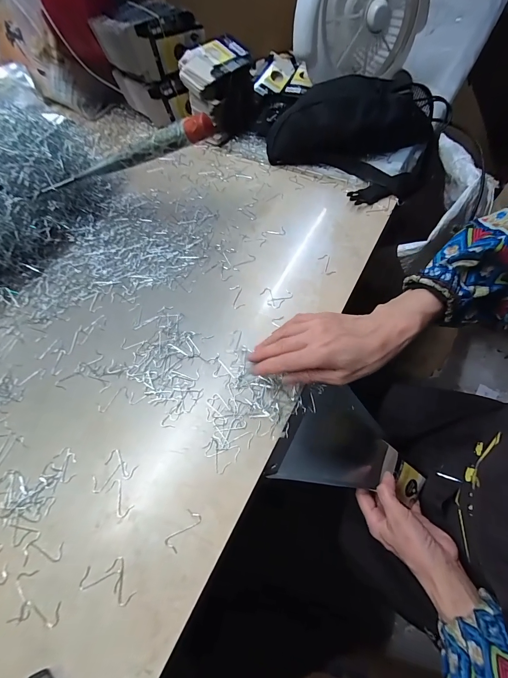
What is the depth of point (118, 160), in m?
0.376
